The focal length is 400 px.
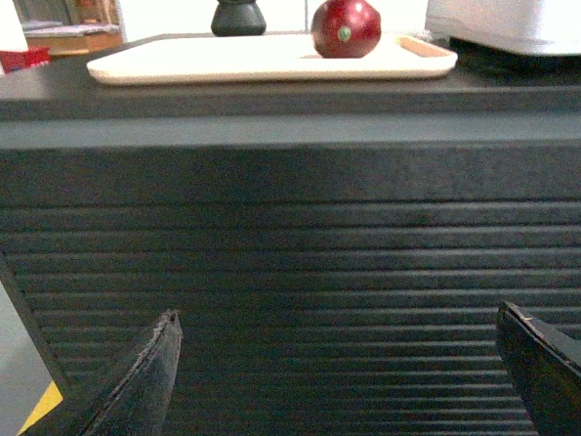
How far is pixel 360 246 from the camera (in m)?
0.324

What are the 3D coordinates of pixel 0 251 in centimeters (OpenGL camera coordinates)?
(-24.8, -2.9, -33.9)

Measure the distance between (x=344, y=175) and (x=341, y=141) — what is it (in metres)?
0.026

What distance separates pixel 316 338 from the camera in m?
0.373

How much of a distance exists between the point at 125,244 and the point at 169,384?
0.906 feet

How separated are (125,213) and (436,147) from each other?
24.7 cm

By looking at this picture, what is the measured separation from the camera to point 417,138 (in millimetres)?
281

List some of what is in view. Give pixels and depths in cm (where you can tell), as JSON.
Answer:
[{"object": "beige tray", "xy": [176, 65]}, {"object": "checkout", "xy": [292, 259], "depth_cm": 33.1}]

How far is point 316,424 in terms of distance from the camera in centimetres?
42.5

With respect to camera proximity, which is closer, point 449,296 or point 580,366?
point 580,366

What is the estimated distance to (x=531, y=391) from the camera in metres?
0.077

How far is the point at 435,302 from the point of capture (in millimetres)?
351

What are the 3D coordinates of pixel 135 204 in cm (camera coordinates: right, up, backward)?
(-12.4, 1.1, -31.6)

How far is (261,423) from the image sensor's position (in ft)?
1.404

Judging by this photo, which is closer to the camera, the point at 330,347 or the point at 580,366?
the point at 580,366

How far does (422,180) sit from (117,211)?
242 mm

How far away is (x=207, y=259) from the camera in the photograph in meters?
0.336
